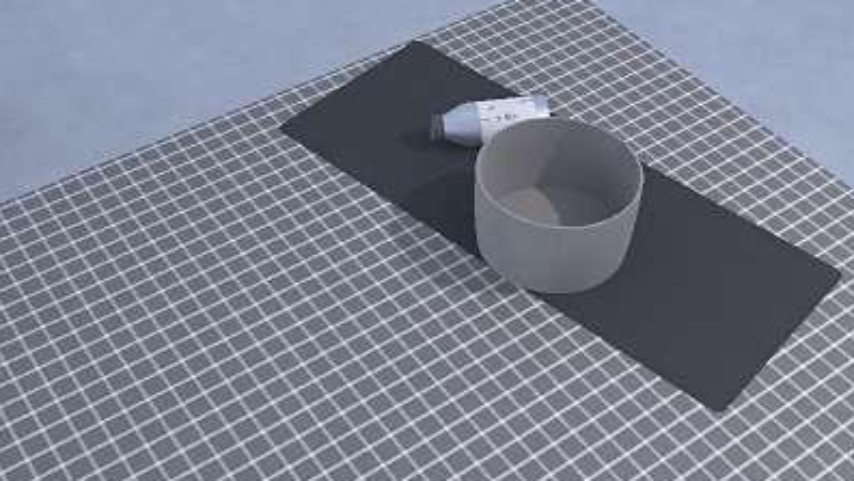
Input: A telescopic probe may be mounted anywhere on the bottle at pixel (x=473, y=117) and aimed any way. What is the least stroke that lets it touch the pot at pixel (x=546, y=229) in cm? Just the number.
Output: 6.2
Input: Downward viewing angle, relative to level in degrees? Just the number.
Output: 45
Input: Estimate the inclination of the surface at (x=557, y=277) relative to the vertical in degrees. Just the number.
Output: 5
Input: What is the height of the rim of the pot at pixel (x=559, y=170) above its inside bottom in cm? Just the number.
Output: 9.4
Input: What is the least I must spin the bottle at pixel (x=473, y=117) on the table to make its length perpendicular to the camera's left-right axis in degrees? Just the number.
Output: 79
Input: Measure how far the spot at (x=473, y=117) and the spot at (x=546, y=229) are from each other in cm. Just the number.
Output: 23.7
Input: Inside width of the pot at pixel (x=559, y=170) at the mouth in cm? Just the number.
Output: 16.2
